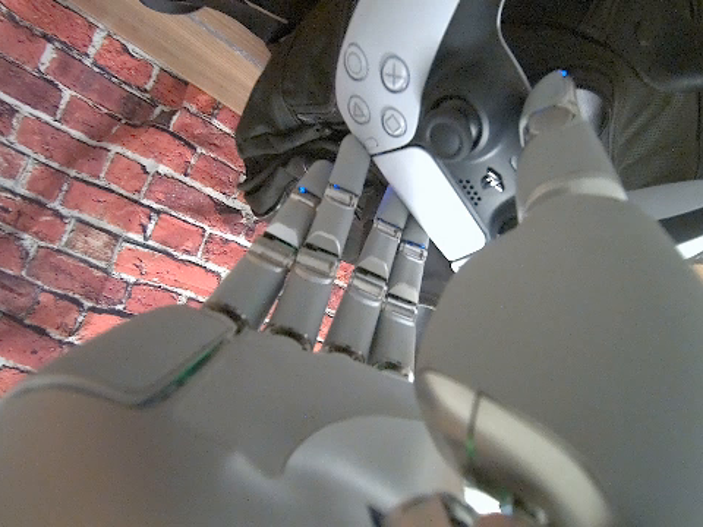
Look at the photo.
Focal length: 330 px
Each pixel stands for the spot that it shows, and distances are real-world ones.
Q: I'm wondering how far pixel <57, 100> is from pixel <186, 43>. Tell me briefly.
A: Looks like 13.1in.
Q: How far is pixel <192, 117> away from pixel <264, 35>? Tell me briefly.
A: roughly 15.9in
Q: Tell me which of pixel <186, 43> and pixel <192, 117> sits nearer to the lens. Answer in a sentence.
A: Pixel <186, 43> is closest.
Q: camera to pixel <57, 100> distance pls
Tell me briefly.
A: Approximately 28.2in.
Q: Tell me how far it is between pixel <227, 41> and pixel <277, 92>. Answer in a sentence.
A: That's roughly 10.9in.
Q: whats closer to the camera pixel <277, 92> or pixel <264, 35>
Tell me briefly.
A: Pixel <277, 92>, I think.
Q: please estimate depth for pixel <227, 41>
Answer in a sentence.
A: It's 20.2in away.
